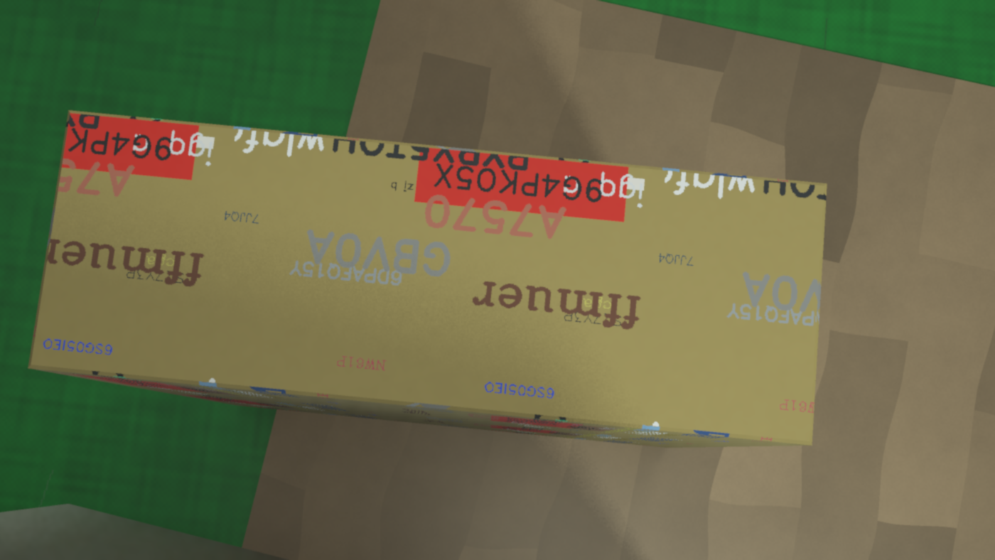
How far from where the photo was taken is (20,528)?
37.0 cm

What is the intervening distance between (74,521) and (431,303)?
0.730ft

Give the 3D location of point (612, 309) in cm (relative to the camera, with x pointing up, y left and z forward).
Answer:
(-0.6, -2.5, 25.5)

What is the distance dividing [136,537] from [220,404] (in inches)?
2.70

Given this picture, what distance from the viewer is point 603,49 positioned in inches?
19.05

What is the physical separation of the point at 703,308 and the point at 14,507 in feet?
1.05

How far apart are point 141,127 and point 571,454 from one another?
0.819 feet

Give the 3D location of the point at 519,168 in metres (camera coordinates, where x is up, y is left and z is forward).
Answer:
(0.025, -0.005, 0.260)

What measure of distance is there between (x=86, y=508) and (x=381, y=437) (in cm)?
11.8

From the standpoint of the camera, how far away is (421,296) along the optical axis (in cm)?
25.5

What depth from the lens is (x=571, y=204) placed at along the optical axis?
258 millimetres

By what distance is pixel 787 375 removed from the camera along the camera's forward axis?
25.3cm

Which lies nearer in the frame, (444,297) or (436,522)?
(444,297)

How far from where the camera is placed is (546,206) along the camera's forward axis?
0.848 feet

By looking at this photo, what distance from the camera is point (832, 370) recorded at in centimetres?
46.5

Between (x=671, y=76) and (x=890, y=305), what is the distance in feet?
0.42

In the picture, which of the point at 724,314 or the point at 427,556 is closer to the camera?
the point at 724,314

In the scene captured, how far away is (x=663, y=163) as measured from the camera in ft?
1.56

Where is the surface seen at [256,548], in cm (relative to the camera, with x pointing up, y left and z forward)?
(-10.5, 9.4, 45.4)

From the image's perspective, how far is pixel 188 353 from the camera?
253 millimetres
